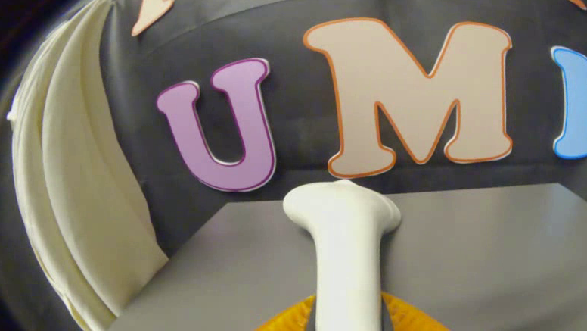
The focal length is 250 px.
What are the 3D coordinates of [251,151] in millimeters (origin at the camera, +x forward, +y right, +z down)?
(479, -82, -33)

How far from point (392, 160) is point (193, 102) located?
42.0cm

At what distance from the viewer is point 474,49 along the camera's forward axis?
0.970 feet

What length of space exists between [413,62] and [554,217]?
33.3 centimetres

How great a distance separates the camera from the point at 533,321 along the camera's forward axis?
0.066 m

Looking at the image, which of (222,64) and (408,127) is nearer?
(408,127)

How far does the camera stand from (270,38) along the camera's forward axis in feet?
1.263

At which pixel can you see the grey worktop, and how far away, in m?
[505,261], 0.133 m

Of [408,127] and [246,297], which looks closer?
[246,297]

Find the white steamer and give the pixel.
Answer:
(346, 284)

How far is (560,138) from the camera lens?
0.276m

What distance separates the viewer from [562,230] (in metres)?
0.135

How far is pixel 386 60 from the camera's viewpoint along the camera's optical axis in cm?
34.8

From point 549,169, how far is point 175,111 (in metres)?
0.816

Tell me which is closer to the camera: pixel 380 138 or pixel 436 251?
pixel 436 251

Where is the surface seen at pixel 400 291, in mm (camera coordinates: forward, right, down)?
(144, 74, 104)

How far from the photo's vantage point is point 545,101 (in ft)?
0.890

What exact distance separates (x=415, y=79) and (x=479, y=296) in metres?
0.362

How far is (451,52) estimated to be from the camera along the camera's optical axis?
0.312 m
